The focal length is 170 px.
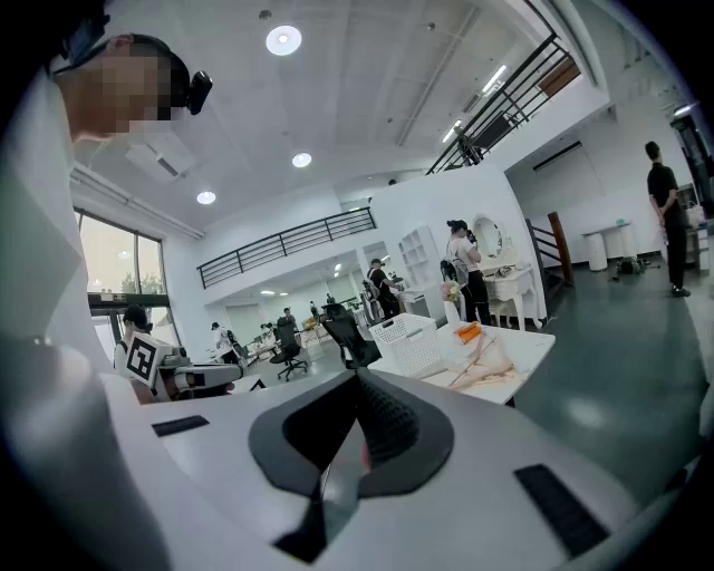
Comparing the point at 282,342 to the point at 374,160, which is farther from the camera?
the point at 374,160

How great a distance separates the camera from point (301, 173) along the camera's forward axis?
478.5 cm

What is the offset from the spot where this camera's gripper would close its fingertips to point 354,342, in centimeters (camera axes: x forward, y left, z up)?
(166.9, 4.3, -55.7)

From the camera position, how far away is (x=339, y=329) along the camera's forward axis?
1794mm

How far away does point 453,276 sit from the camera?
1783mm

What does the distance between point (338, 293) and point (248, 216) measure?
4328mm

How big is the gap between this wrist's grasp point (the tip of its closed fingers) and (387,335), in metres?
0.950

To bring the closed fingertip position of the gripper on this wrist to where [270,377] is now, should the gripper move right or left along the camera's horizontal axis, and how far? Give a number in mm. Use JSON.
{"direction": "left", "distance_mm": 1897}

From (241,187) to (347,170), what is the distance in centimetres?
356.1

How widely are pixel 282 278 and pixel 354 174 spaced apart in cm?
419.9

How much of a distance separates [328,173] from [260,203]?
2444mm

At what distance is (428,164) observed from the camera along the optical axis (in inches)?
225.98

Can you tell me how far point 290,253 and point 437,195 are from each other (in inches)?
162.32

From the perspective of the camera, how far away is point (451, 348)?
2.596 ft

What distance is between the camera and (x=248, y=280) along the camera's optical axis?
454.3 cm

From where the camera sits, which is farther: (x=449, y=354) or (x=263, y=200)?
(x=263, y=200)

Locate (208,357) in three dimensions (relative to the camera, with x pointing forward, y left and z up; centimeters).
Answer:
(336.7, 396.5, -186.4)

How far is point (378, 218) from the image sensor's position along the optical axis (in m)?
4.821

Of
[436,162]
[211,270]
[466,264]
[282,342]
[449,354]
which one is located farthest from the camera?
[211,270]

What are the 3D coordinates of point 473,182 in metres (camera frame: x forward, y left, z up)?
(1.777, -1.525, 1.390)

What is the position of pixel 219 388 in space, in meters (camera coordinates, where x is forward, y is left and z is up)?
(0.200, 0.224, -0.164)

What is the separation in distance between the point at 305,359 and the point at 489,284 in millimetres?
3885

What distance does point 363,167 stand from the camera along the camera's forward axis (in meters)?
5.200

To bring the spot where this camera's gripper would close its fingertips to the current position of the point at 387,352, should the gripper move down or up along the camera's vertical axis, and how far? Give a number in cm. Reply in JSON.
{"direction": "down", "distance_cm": 25.4}

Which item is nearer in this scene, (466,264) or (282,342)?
(466,264)

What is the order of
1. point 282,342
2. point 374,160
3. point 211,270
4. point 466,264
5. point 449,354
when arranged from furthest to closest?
point 374,160 > point 211,270 > point 282,342 > point 466,264 > point 449,354

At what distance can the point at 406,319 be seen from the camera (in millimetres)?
1015
